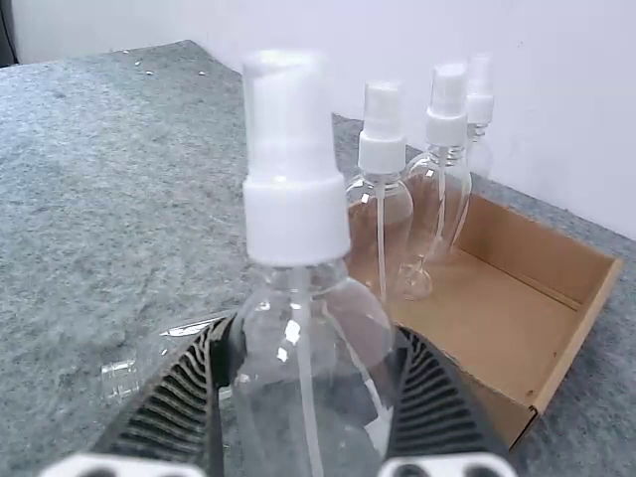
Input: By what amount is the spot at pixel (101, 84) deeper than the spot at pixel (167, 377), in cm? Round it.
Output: Estimated 45 centimeters.
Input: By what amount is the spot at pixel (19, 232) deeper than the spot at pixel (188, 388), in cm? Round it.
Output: Estimated 22 centimeters.
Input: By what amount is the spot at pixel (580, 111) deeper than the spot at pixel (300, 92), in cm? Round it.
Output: Estimated 31 centimeters.
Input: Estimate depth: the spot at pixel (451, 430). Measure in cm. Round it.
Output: 9 centimeters from the camera.
